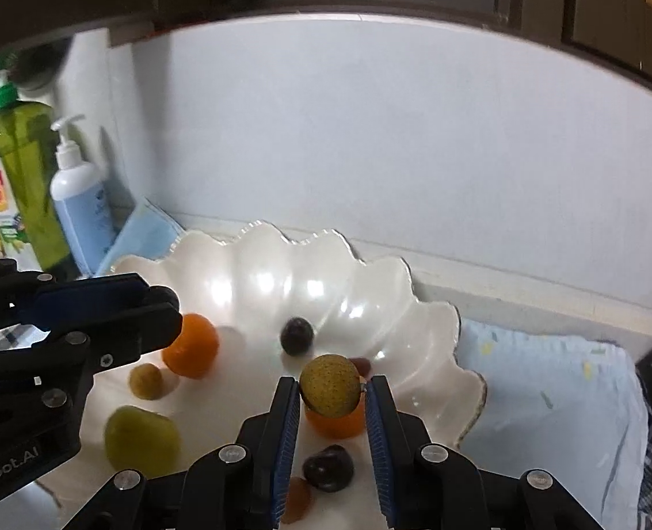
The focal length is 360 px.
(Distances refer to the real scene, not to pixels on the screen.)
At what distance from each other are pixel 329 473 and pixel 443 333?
10.9 centimetres

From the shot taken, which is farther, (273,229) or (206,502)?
(273,229)

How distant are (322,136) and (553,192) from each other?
18.2cm

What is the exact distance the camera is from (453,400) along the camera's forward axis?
0.572ft

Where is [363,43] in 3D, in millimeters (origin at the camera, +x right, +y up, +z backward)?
(25, 154, -211)

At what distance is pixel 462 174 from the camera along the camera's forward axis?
243 millimetres

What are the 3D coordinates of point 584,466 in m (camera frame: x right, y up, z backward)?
(0.185, -0.140, -0.171)

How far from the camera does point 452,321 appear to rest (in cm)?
21.1

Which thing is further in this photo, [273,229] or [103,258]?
[103,258]

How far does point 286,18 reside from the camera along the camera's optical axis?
0.213 meters

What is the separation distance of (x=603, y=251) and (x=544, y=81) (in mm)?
149

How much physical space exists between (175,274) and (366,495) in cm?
22.3

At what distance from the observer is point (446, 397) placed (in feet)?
0.593

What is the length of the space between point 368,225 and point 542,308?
0.554ft

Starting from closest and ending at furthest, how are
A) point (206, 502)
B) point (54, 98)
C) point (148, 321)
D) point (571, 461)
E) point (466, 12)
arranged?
point (206, 502)
point (148, 321)
point (571, 461)
point (466, 12)
point (54, 98)

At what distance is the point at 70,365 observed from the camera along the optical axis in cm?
7.7

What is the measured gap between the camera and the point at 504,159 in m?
0.226

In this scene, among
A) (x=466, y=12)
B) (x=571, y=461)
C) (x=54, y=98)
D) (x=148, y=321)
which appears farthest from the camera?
(x=54, y=98)

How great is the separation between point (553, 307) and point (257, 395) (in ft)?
0.838

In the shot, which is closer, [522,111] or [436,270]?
[522,111]

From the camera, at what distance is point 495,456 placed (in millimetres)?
191

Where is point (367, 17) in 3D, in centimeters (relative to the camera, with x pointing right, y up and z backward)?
(2.7, 17.1, -20.0)

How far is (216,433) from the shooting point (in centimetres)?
20.7
